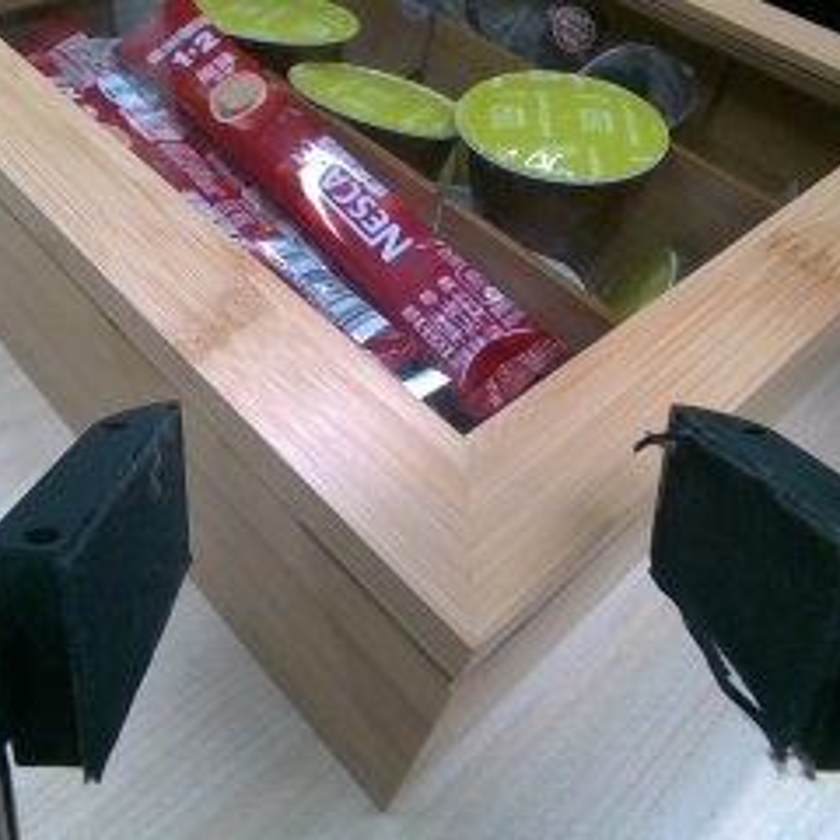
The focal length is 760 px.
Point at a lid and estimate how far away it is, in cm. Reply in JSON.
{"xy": [558, 127], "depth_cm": 18.7}
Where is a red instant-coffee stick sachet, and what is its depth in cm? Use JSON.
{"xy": [488, 341], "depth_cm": 16.3}
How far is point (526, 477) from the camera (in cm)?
11.1
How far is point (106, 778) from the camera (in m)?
0.159
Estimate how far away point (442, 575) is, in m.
0.100
